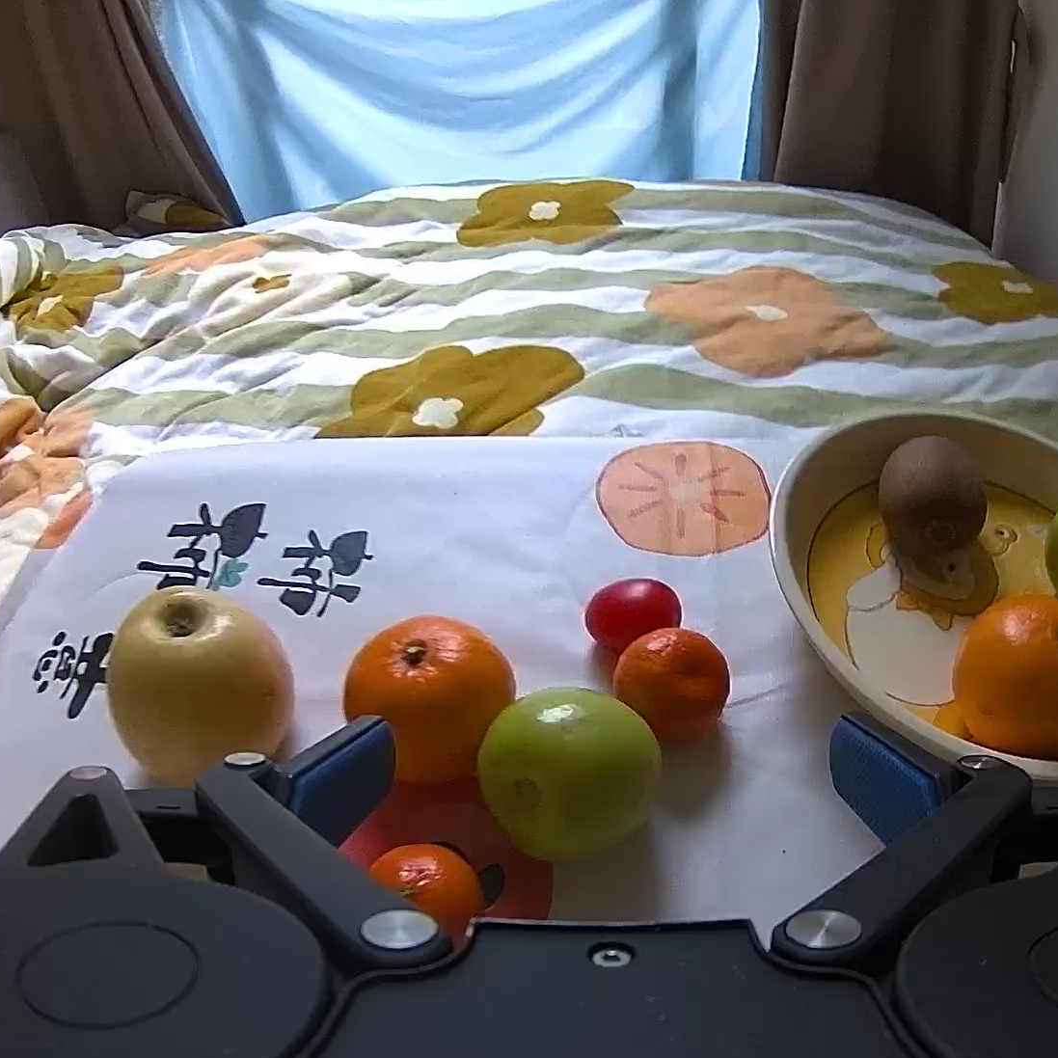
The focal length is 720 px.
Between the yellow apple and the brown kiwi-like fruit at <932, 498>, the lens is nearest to the yellow apple.
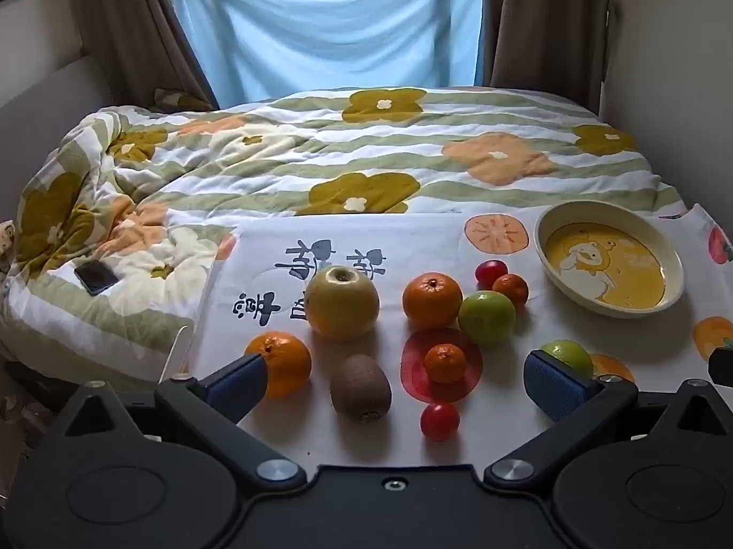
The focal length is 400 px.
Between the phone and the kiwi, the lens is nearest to the kiwi.
